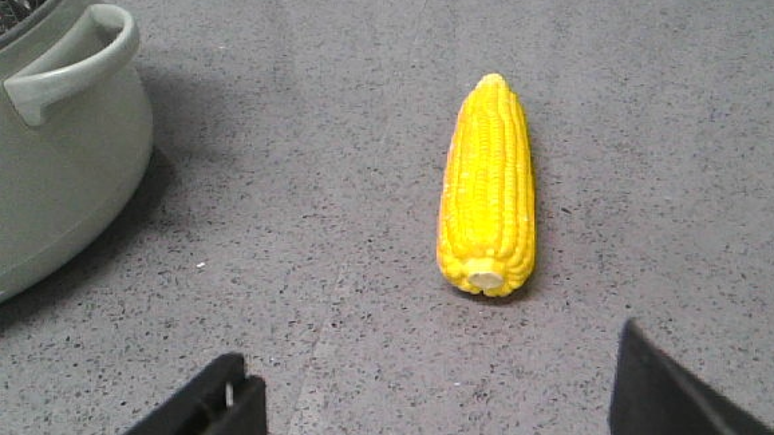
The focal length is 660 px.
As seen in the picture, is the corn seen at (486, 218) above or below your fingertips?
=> Above
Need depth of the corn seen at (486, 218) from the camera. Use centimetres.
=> Around 33.2cm
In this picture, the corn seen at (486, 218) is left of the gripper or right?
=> Right
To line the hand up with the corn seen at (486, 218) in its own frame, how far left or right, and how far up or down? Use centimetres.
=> Right: 2.8cm / down: 4.7cm
